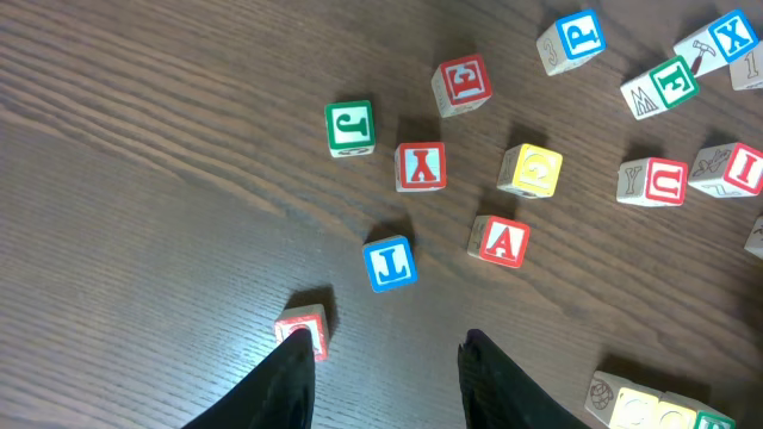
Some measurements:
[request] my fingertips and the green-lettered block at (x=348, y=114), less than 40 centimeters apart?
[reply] yes
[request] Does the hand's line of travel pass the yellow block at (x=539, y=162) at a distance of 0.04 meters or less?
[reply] no
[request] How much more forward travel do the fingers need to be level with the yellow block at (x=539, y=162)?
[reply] 17.9 centimeters
